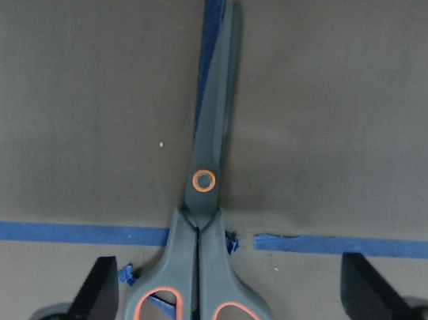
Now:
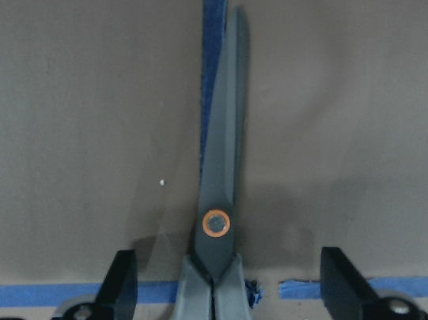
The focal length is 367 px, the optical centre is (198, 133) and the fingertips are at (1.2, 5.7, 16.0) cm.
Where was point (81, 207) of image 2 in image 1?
[92, 161]
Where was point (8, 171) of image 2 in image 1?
[34, 127]
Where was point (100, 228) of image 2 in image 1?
[108, 180]
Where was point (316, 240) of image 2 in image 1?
[288, 202]
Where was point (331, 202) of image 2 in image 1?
[303, 171]
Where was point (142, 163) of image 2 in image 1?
[146, 127]
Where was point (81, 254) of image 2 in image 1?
[91, 201]
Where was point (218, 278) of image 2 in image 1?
[203, 226]
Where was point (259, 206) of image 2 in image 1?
[241, 171]
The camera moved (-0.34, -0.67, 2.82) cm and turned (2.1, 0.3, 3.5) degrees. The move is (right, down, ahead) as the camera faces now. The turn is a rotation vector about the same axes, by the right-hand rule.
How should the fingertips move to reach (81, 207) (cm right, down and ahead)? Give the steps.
Match in image 1: (92, 161)
Lens distortion: small
With the camera's turn undone = (92, 161) rotated by (-2.1, -0.3, -3.5) degrees = (92, 181)
Shift in y = 181 - 207 = -26 px
Pixels from centre = 181 - 133 = 48 px
Depth = (focal length * move down - pixels from centre * move ahead) / shift = (367 * (-0.67) - 48 * 2.82) / (-26) = (-245.89 - 135.36) / (-26) = -381.25 / (-26) = 14.7 cm
Right of the camera = (x - centre x) * depth / focal length = (81 - 198) * 14.7 / 367 = -4.7 cm
Down from the camera = (y - centre y) * depth / focal length = (207 - 133) * 14.7 / 367 = 3.0 cm
From the fingertips = (right, down, depth) - fingertips = (-4.7, 3.0, 14.7) - (1.2, 5.7, 16.0) = (-5.9, -2.7, -1.3) cm
Is that point where the fingertips would close? no
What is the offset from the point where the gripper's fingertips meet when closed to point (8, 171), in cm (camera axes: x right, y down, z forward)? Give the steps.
Match in image 1: (34, 127)
Lens distortion: small
With the camera's turn undone = (34, 127) rotated by (-2.1, -0.3, -3.5) degrees = (32, 151)
Shift in x = 32 - 8 = 24 px
Pixels from centre = 32 - 198 = -166 px
Depth = (focal length * move right - pixels from centre * move ahead) / shift = (367 * (-0.34) - (-166) * 2.82) / 24 = (-124.78 - (-468.12)) / 24 = 343.34 / 24 = 14.3 cm
Right of the camera = (x - centre x) * depth / focal length = (8 - 198) * 14.3 / 367 = -7.4 cm
Down from the camera = (y - centre y) * depth / focal length = (171 - 133) * 14.3 / 367 = 1.5 cm
From the fingertips = (right, down, depth) - fingertips = (-7.4, 1.5, 14.3) - (1.2, 5.7, 16.0) = (-8.6, -4.2, -1.7) cm
Is that point where the fingertips would close? no
